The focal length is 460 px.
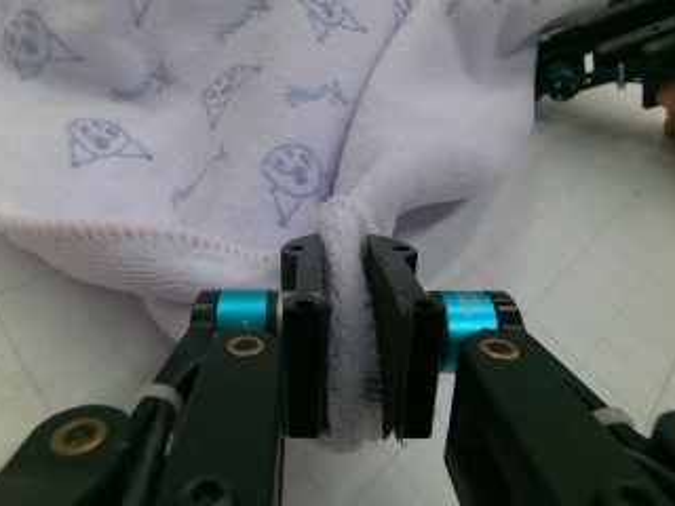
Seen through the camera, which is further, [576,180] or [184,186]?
[576,180]

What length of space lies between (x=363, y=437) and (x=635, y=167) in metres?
0.260

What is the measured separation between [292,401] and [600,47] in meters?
0.274

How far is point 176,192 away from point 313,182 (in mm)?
44

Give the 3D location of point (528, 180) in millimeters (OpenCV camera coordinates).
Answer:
(92, -35, 231)

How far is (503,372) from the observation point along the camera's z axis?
0.067 meters

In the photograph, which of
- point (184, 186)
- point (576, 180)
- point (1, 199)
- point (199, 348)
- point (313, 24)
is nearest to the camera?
point (199, 348)

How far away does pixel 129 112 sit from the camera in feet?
0.511

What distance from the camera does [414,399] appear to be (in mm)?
79

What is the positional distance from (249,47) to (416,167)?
0.077 m

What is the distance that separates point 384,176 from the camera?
147 millimetres

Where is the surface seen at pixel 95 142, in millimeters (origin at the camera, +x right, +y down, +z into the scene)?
(-73, -34, 133)

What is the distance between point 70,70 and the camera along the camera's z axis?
151mm

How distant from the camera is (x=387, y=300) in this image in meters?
0.087

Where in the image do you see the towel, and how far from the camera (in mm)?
(201, 117), 161 mm

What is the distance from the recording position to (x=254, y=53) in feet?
0.554

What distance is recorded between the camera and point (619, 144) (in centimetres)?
29.2

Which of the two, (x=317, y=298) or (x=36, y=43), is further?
(x=36, y=43)
